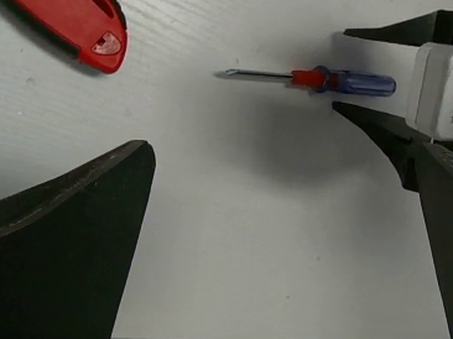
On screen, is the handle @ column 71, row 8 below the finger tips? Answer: no
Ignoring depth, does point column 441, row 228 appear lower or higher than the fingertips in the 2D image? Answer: lower
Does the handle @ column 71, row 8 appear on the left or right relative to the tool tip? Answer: left
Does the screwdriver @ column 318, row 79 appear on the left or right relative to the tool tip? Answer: right
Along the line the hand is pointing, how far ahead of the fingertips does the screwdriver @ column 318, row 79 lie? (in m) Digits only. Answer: 0.153
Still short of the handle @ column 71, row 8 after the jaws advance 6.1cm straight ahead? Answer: yes
